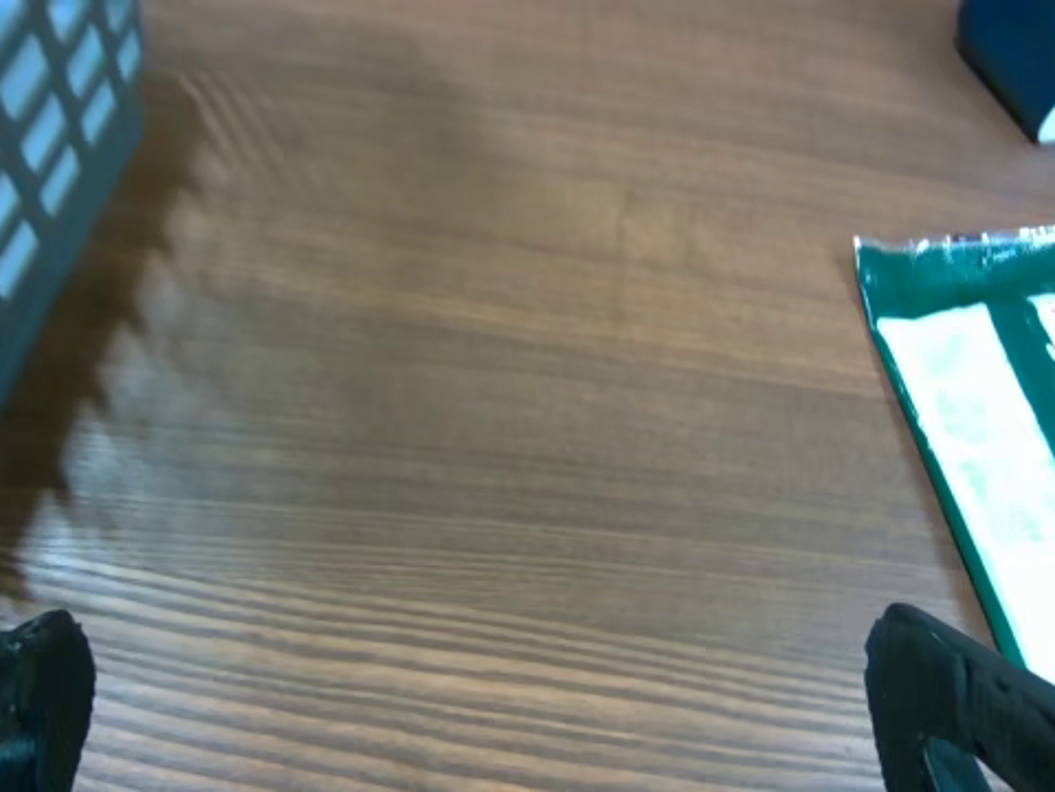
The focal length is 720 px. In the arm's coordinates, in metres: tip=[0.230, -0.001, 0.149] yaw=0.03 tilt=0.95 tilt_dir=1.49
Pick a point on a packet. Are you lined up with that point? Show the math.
Packet: at (1038, 370)
Spot straight below the gripper: (420, 722)
Error right in the image: about 0.272 m
Error up in the image: about 0.148 m
Image right, in the arm's axes = (cos(yaw), sin(yaw)) = (cos(0.03), sin(0.03)) = (1.000, 0.030)
Image up, in the arm's axes = (-sin(yaw), cos(yaw)) = (-0.030, 1.000)
Move = error right * image right + error up * image up = 0.272 * (1.000, 0.030) + 0.148 * (-0.030, 1.000) = (0.268, 0.156) m
Goal = tip + move = (0.230, -0.001) + (0.268, 0.156) = (0.498, 0.155) m
Length of the move = sqrt(0.268^2 + 0.156^2) = 0.310 m
Lined up (within 0.02 m)? 0.310 >= 0.02, so no
